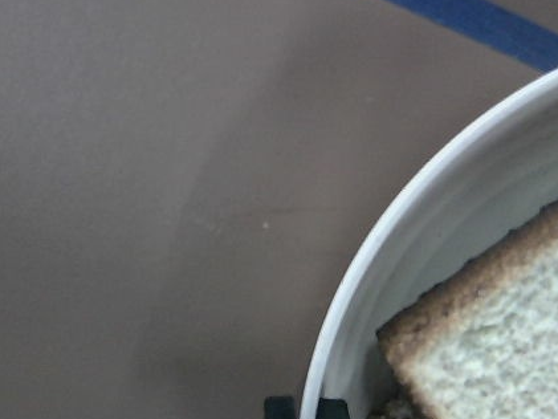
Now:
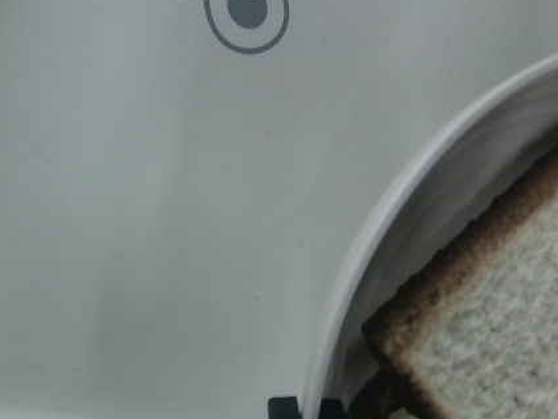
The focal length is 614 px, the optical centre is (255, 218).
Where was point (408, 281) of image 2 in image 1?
moved
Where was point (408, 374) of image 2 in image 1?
moved
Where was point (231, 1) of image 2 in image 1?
out of view
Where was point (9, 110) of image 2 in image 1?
out of view
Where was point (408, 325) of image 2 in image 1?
moved
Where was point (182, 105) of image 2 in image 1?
out of view
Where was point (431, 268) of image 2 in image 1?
moved
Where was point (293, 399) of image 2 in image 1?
on the gripper
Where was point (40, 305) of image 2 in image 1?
out of view
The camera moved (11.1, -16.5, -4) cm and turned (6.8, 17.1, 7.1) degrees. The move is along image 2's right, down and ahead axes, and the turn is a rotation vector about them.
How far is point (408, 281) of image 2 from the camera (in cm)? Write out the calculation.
Same point in image 1: it moved, so can't triangulate
Estimated depth: about 16.1 cm
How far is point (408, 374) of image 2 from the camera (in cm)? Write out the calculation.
Same point in image 1: it moved, so can't triangulate
Estimated depth: about 15.4 cm
